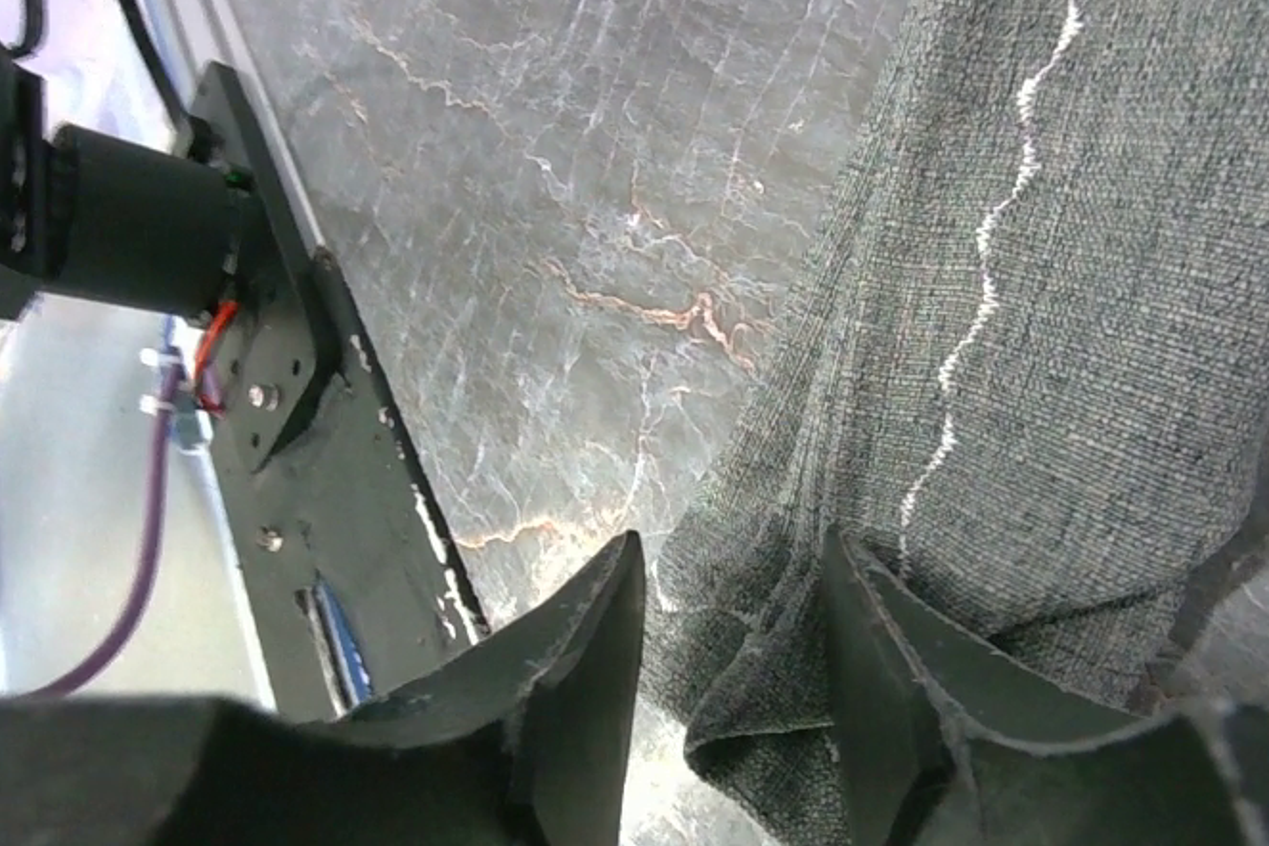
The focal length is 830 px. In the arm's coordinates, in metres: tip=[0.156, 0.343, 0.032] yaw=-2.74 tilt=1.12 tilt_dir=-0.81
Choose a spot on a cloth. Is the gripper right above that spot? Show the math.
Cloth: at (1120, 154)
Going straight down, the gripper lands at: (767, 551)
Offset right in the image: about 0.067 m
Offset up in the image: about 0.057 m
Image right, in the arm's axes = (cos(yaw), sin(yaw)) = (cos(-2.74), sin(-2.74)) = (-0.920, -0.391)
Image up, in the arm's axes = (-sin(yaw), cos(yaw)) = (0.391, -0.920)
Move = offset right * image right + offset up * image up = 0.067 * (-0.920, -0.391) + 0.057 * (0.391, -0.920) = (-0.039, -0.079) m
Target = tip + move = (0.156, 0.343) + (-0.039, -0.079) = (0.117, 0.264) m
Length of the move = sqrt((-0.039)^2 + (-0.079)^2) = 0.088 m
Lined up (within 0.02 m)? 0.088 >= 0.02, so no
